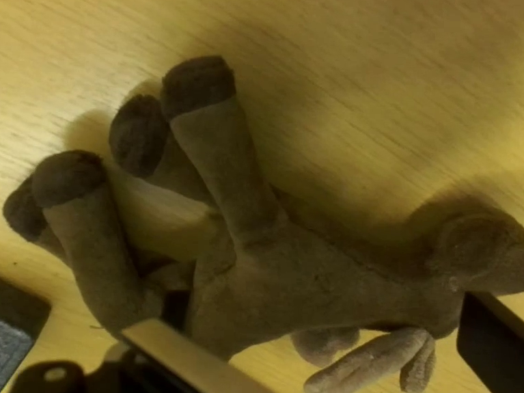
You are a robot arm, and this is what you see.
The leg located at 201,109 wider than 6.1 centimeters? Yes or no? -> no
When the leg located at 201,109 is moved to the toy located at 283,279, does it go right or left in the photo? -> right
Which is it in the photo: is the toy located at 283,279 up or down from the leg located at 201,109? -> down
